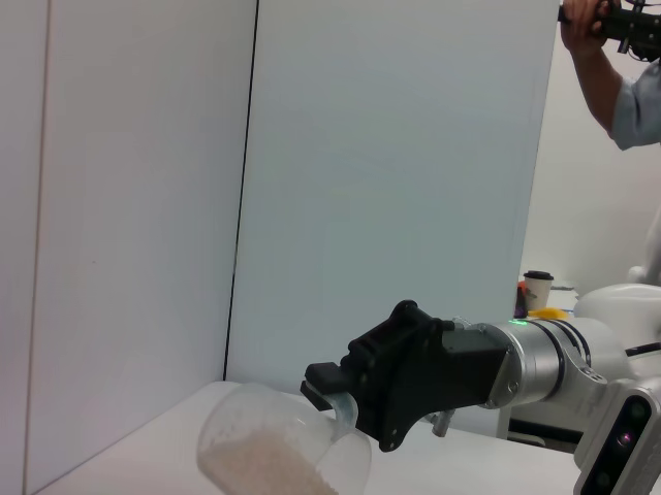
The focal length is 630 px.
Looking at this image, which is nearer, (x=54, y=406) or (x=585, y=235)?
(x=54, y=406)

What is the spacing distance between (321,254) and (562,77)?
1880 millimetres

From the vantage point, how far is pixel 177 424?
76.8 centimetres

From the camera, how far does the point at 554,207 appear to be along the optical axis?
244.9cm

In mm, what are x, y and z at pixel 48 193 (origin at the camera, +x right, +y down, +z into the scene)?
(-238, -50, 549)

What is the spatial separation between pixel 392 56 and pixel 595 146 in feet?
5.949

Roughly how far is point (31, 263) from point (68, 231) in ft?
0.160

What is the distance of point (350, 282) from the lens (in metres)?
0.881

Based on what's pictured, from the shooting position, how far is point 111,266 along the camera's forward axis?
0.647 metres

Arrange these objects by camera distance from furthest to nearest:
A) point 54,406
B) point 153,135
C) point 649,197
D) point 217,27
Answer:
point 649,197, point 217,27, point 153,135, point 54,406

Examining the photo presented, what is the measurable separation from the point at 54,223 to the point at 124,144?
0.393 feet

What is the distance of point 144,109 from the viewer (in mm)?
664

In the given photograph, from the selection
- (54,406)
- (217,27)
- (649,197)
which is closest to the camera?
(54,406)

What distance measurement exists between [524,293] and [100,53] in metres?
1.675

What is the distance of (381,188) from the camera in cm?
85.5

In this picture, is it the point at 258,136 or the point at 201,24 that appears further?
the point at 258,136

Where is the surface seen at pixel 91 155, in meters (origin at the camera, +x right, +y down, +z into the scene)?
(-0.218, -0.090, 0.595)

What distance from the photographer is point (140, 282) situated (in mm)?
703

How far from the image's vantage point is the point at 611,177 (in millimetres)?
2382

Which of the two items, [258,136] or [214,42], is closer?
[214,42]

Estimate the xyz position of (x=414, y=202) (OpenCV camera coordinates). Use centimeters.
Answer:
(12.2, -6.4, 84.4)

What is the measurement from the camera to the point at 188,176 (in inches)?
30.19

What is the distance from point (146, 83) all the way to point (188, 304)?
290 mm
